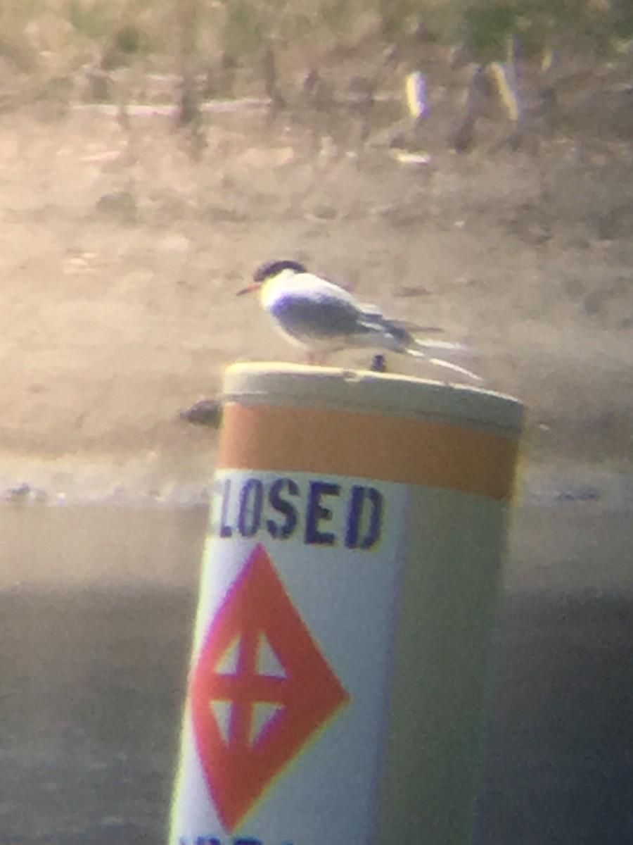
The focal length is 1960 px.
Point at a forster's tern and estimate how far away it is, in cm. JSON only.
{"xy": [335, 316], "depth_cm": 242.5}
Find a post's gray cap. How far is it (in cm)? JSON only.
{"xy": [372, 394], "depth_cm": 203.0}
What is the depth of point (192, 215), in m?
2.712
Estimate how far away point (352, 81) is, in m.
2.667
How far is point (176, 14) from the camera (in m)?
2.729
